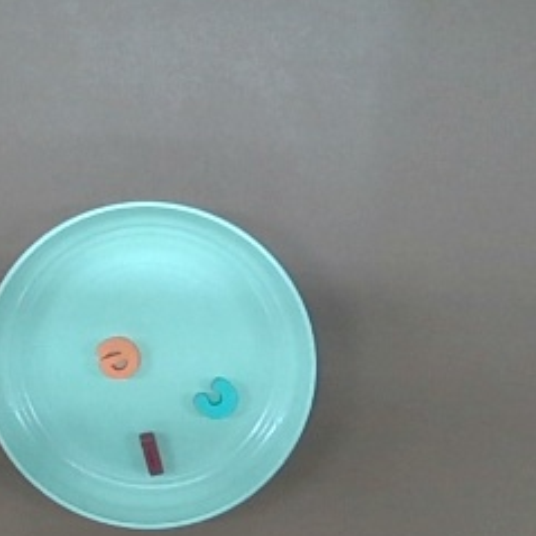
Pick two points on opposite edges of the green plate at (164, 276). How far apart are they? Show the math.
Real span ≈ 19.6 cm
Opposite edges: (148, 202), (148, 528)
Apparent span = 528 − 202 = 326 px
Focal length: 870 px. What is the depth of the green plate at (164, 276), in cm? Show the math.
Distance = focal length × real span ÷ apparent span = 870 × 19.6 ÷ 326 = 52.3 cm
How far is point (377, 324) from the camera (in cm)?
52.6
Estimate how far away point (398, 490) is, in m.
0.546
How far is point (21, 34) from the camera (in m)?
0.499
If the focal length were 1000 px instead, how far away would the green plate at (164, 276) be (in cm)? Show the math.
Distance = focal length × real span ÷ apparent span = 1000 × 19.6 ÷ 326 = 60.1 cm
